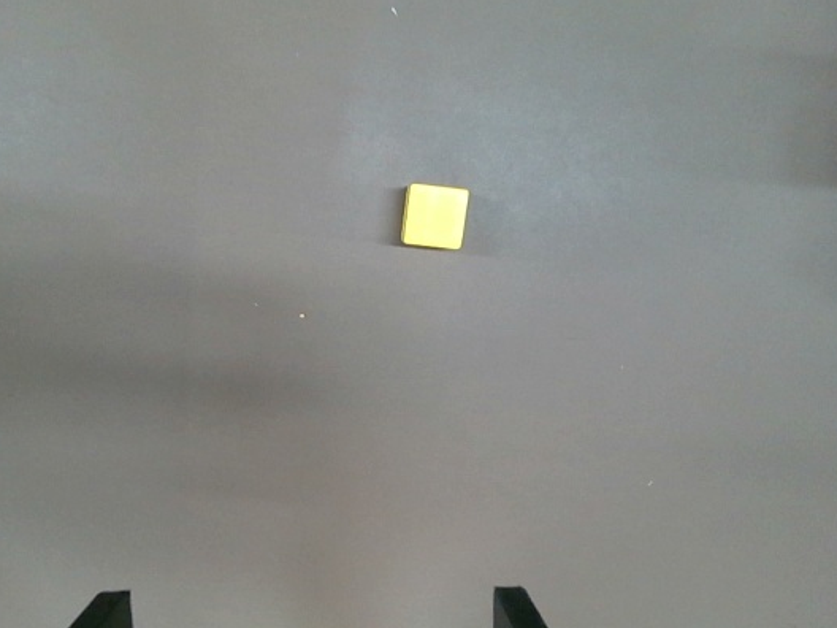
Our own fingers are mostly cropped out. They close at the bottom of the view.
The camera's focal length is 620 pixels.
Find the left/right offset of the block relative to the tips of the gripper. Report lengths in inches.
=> right by 3.3
Seen from my wrist camera, is the block above or below my line, and how far (inches)?
=> up by 6.1
How far forward along the gripper's axis does the block sit relative to the gripper's fingertips (inches)? Number only.
=> 14.6
